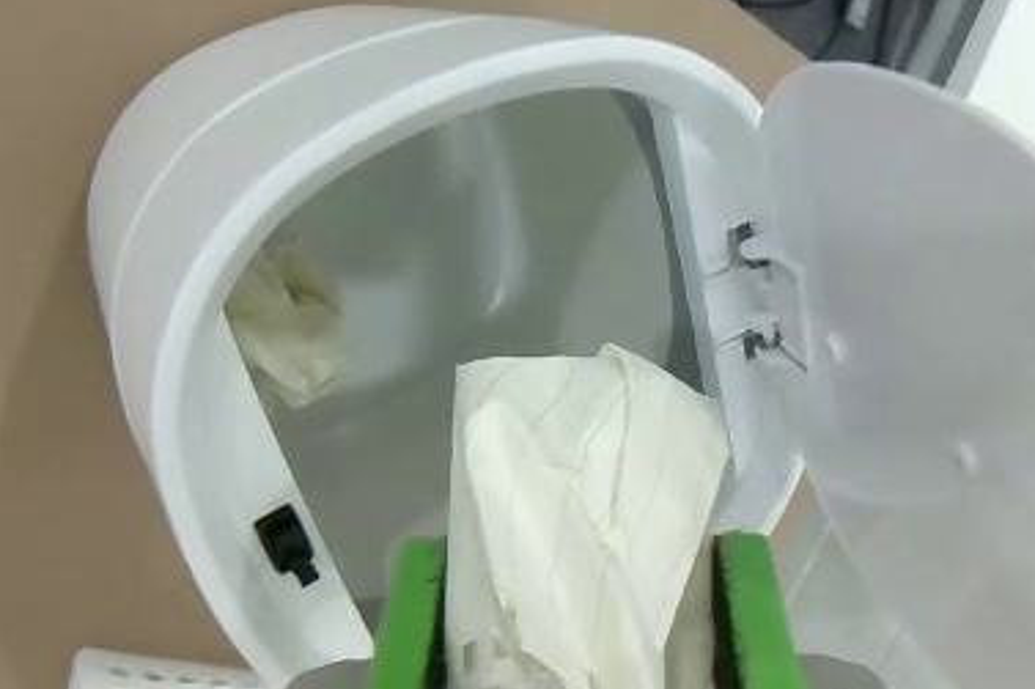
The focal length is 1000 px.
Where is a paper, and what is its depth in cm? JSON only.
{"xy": [588, 459], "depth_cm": 13.1}
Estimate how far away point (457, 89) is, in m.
0.146
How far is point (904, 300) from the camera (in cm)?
15.1
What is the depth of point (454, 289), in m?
0.307
